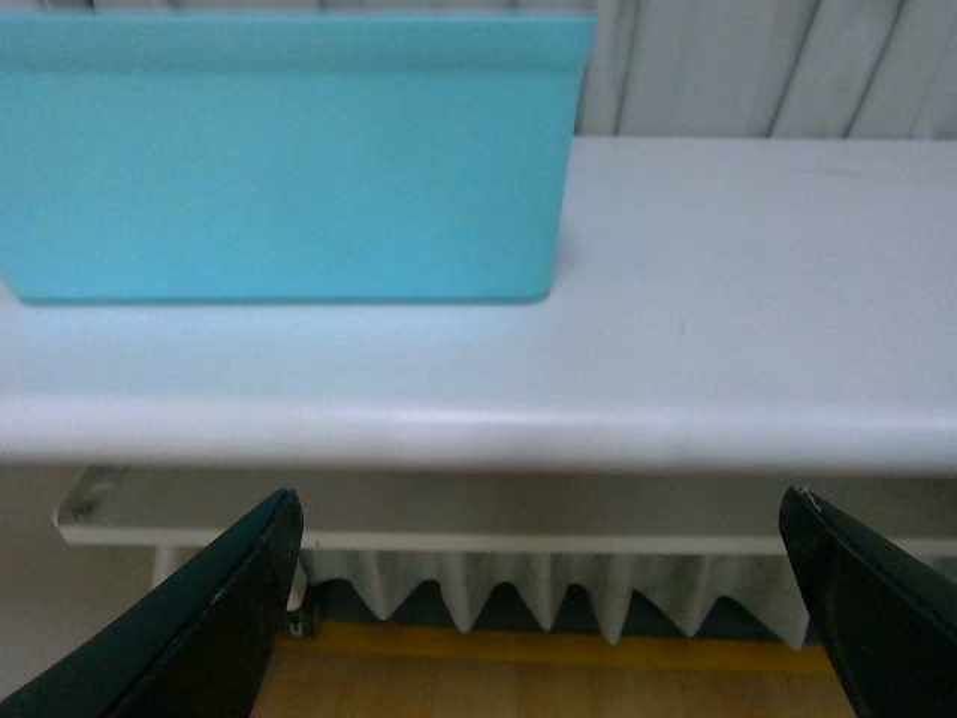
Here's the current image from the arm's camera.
Q1. Would lining up on the teal box @ (283, 157) mean heading right?
A) Yes
B) No
A1. B)

Q2. Tell me how much farther the gripper must advance to line up with the teal box @ (283, 157).
A) 10.3 cm
B) 17.8 cm
A2. B)

Q3. From the gripper's perspective, how far above or below its aim is the teal box @ (283, 157)?
A) down 2.2 cm
B) up 2.2 cm
A3. B)

